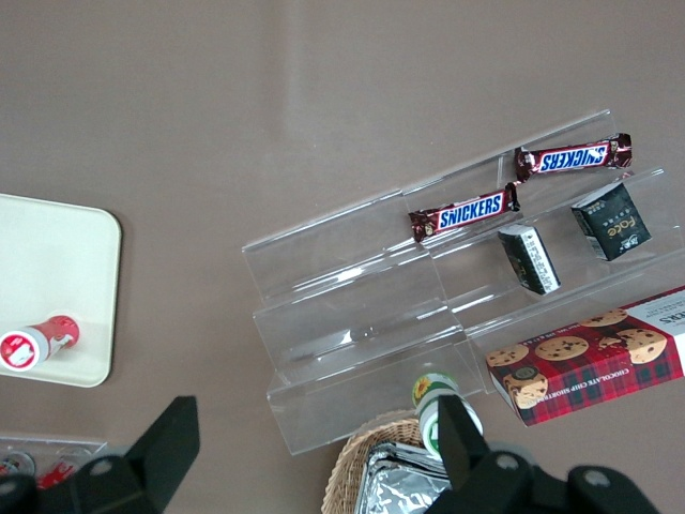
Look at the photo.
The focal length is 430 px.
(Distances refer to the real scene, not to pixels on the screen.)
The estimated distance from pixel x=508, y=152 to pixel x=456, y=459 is 52cm.
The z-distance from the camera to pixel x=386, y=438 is 58cm.
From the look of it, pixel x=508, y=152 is 56cm from the camera.
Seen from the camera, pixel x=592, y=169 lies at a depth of 54cm.
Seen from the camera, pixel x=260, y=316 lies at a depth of 53cm.
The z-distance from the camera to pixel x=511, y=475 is 10cm.
